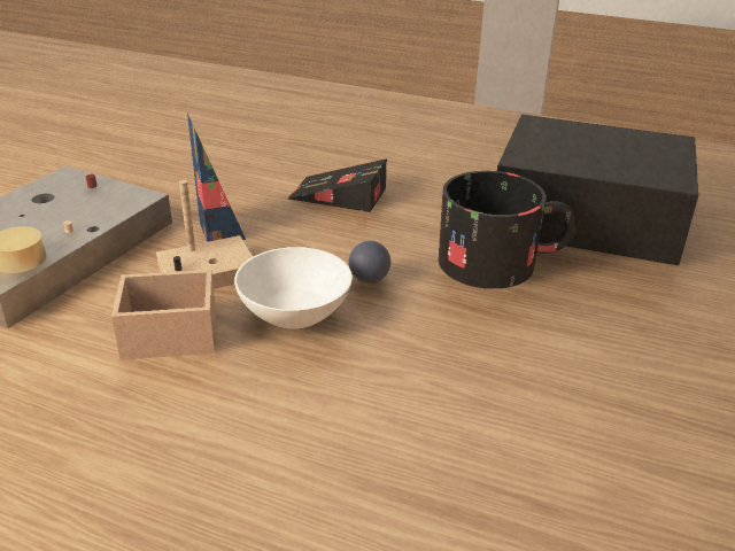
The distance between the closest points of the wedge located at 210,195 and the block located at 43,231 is 1 in.
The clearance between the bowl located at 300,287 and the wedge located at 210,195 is 3 in.
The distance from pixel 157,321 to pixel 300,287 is 5 in.
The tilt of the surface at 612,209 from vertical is 0°.
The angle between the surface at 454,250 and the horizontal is 89°.
